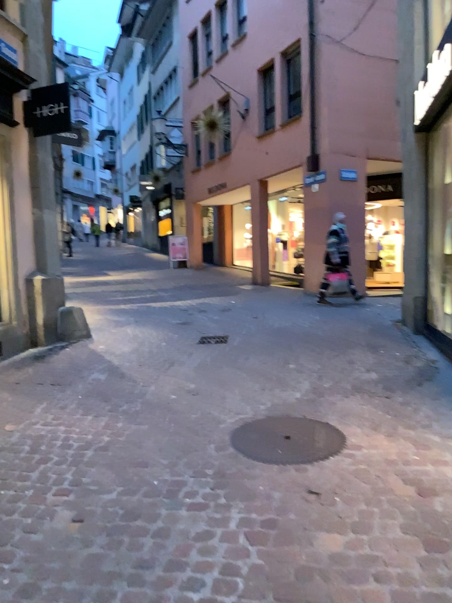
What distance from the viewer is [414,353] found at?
16.2ft

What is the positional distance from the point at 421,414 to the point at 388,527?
1.40 meters

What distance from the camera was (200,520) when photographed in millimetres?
2256

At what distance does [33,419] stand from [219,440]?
142 cm

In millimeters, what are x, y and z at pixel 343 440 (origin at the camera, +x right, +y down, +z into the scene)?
(711, 871, 3004)

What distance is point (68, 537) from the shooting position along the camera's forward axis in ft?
7.17

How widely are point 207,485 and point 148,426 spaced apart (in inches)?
36.5

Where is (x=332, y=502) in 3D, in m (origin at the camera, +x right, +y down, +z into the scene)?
(0.50, 0.96, 2.34)

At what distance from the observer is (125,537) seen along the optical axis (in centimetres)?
216

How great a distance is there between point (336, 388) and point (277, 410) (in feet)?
2.08

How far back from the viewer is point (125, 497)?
2494 millimetres

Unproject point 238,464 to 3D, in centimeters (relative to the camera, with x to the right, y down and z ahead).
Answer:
(7, 94, 279)

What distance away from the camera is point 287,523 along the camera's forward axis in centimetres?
219

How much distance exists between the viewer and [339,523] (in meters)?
2.16

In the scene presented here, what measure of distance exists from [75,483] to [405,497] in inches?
65.5

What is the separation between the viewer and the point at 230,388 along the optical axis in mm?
4094

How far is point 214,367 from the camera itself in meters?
4.63
